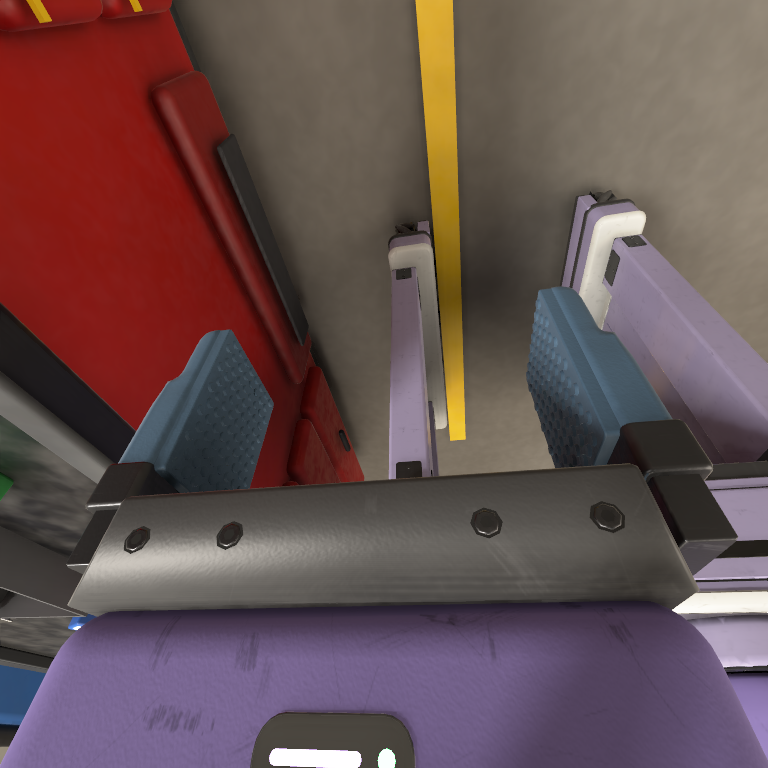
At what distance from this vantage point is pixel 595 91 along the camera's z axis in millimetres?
837

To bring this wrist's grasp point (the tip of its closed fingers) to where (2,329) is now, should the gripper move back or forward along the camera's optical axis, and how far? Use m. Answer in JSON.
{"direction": "forward", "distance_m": 0.138}

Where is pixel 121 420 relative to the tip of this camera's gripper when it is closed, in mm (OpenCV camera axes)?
(-250, 45, 232)

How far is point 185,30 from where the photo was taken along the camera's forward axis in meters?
0.780

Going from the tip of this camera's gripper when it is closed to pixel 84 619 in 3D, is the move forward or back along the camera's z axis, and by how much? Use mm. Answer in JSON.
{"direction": "forward", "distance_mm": 445}

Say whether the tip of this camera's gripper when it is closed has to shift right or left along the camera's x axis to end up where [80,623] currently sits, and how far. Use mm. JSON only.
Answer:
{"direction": "left", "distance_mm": 453}

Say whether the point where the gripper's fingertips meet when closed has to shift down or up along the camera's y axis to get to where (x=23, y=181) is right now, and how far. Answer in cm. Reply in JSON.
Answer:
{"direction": "up", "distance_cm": 20.3}

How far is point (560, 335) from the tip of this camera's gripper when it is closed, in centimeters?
5.6

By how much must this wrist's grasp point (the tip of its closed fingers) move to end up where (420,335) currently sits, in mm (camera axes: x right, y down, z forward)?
(71, -85, 621)

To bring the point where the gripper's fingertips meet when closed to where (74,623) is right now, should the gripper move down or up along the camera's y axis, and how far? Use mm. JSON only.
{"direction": "down", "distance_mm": 370}

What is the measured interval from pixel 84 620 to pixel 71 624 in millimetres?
29

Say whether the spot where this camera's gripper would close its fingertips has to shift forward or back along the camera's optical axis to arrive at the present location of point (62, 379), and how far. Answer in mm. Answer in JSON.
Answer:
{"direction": "forward", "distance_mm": 178}

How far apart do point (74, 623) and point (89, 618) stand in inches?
0.79

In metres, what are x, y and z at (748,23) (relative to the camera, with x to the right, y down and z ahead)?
(0.717, -0.710, 0.755)

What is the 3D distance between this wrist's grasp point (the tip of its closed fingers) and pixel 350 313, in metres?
1.175

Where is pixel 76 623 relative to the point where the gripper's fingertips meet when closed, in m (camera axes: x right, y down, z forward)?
(-0.458, 0.367, 0.440)

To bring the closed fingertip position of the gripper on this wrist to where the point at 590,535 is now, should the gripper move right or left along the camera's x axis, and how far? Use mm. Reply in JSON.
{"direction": "right", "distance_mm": 30}

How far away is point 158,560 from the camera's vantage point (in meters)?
0.065

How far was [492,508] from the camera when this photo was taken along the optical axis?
6.1cm
